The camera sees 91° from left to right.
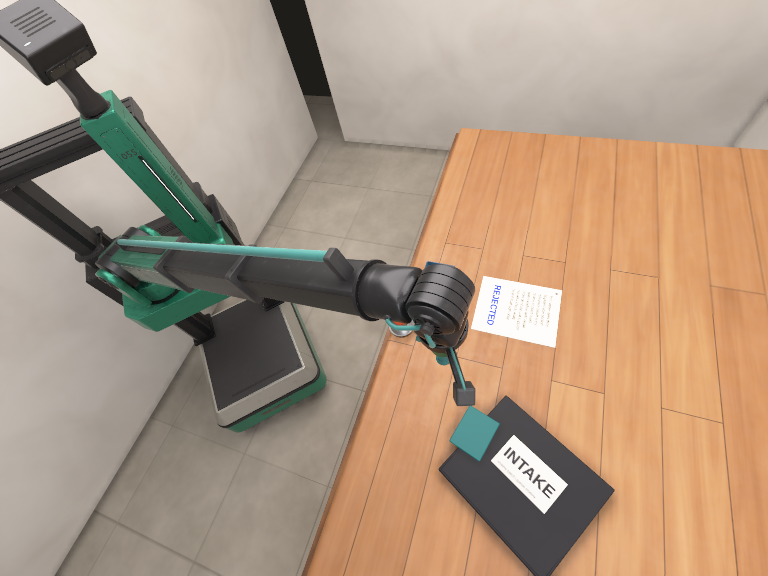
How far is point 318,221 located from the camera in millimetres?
2373

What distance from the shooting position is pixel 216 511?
62.66 inches

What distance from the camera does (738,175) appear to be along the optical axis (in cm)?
117.7

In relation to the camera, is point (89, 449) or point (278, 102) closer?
point (89, 449)

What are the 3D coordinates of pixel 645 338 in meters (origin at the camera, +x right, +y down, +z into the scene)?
(0.669, 0.129, 0.962)

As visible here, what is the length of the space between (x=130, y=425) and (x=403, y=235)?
1673 millimetres

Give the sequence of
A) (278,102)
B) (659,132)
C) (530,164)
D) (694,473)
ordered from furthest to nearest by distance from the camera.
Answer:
(278,102), (659,132), (530,164), (694,473)

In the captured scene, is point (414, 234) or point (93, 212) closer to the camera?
point (93, 212)

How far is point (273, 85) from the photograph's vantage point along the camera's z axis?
2.23m

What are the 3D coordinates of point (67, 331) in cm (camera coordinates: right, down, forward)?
(-119.1, 16.4, 141.5)

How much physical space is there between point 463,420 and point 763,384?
693 mm

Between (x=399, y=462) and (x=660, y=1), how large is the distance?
2.05 metres

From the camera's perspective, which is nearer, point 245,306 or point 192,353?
point 245,306

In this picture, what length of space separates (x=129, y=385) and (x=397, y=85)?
2.13m

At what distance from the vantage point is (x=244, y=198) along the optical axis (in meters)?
2.19

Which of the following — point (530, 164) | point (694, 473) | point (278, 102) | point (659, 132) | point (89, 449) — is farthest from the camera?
point (278, 102)

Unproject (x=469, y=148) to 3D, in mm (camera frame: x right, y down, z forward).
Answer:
(325, -530, 1428)

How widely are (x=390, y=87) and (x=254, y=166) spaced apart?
0.94 m

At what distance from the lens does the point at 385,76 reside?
2214mm

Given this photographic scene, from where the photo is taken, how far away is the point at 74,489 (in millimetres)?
1562

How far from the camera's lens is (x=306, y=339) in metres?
1.75

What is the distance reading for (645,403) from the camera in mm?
885

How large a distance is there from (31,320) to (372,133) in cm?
209.4
